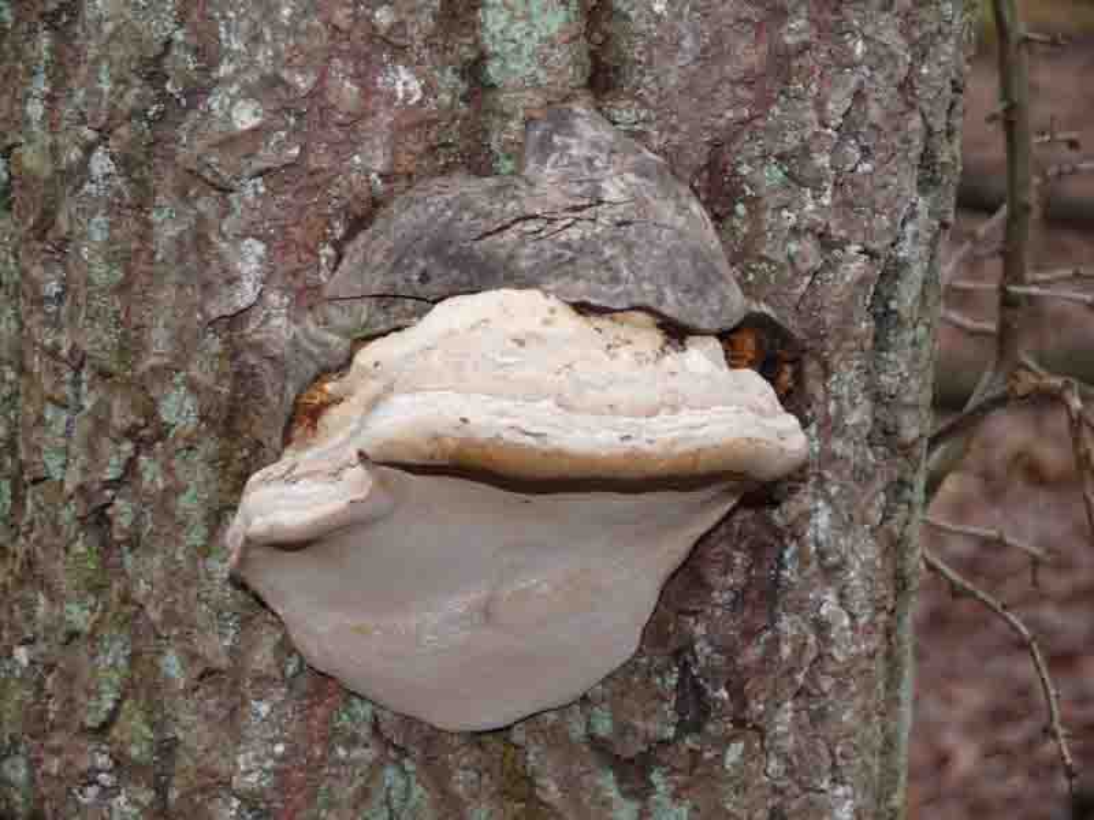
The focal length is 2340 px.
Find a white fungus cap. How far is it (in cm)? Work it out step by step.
Position in the image: (503, 503)
Edge pixels: (278, 610), (758, 376)
Apparent size = √((758 − 278)² + (610 − 376)²) = 534 px
Real size ≈ 15.8 cm
Distance from the camera = focal length × real size ÷ apparent size = 2340 × 15.8 ÷ 534 = 69.2 cm
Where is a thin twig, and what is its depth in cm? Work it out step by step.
Position in the image: (1033, 653)
Edge pixels: (929, 552), (1076, 782)
Apparent size = √((1076 − 929)² + (782 − 552)²) = 273 px
Real size ≈ 12.2 cm
Distance from the camera = focal length × real size ÷ apparent size = 2340 × 12.2 ÷ 273 = 104.6 cm
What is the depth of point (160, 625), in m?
0.762
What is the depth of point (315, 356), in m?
0.718
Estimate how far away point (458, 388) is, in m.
0.662
